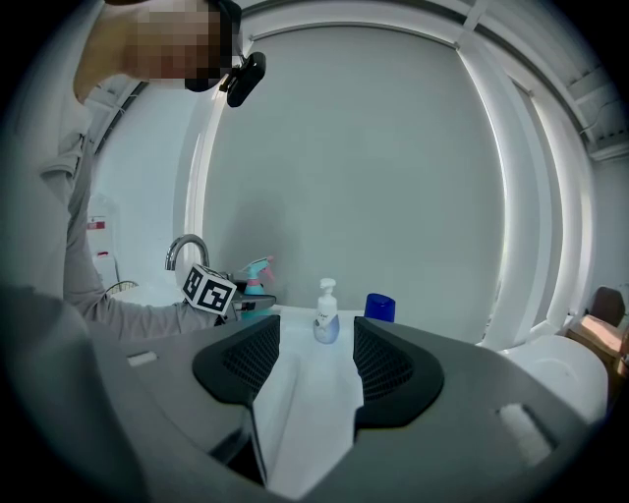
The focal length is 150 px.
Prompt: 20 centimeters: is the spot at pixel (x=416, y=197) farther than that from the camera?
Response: Yes

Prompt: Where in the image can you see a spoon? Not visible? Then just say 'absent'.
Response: absent

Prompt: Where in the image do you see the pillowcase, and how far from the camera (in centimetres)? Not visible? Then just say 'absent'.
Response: absent

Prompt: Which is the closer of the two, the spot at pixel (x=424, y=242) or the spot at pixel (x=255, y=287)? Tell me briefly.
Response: The spot at pixel (x=255, y=287) is nearer the lens.

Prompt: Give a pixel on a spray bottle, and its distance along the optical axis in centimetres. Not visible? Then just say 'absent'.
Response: (x=255, y=275), 35.0 centimeters

